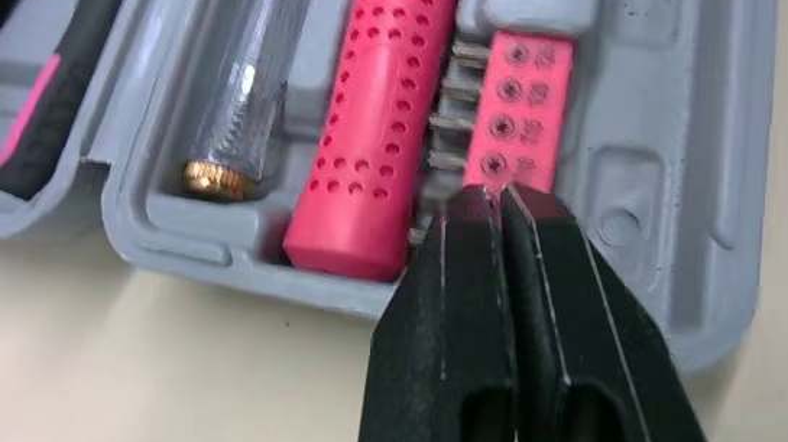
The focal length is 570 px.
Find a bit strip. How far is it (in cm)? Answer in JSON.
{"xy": [515, 107], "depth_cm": 10.8}
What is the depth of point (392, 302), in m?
0.071
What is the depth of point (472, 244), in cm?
7.6
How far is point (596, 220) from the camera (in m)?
0.109
